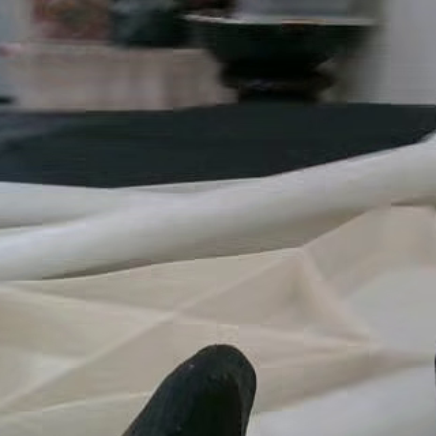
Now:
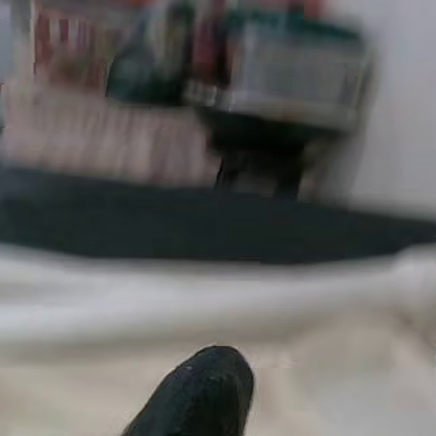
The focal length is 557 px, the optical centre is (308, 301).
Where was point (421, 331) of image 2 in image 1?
out of view
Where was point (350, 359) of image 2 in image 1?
[387, 245]
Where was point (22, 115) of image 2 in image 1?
[29, 75]
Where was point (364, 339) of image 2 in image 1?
[401, 224]
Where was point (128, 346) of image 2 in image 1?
[141, 260]
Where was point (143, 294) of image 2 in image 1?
[149, 203]
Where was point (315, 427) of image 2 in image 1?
[353, 314]
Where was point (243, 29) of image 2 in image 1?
out of view
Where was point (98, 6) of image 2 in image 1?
out of view
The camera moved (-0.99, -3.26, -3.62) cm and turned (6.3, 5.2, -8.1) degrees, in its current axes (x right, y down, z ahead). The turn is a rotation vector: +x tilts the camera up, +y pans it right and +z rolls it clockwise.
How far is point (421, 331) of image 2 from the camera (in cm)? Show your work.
In image 1: out of view, so can't triangulate
Depth by eye ≈ 46.0 cm
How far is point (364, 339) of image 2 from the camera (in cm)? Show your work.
In image 1: (401, 224)
Lens distortion: small
Without the rotation = (401, 224) rotated by (-6.3, -5.2, 8.1) degrees = (355, 296)
Shift in y = 296 − 339 = -43 px
Pixels from centre = 296 − 301 = -5 px
Depth = (focal length × move down − pixels from centre × move ahead) / shift = (557 × (-3.26) − (-5) × (-3.62)) / (-43) = (-1815.82 − 18.1) / (-43) = -1833.92 / (-43) = 42.6 cm
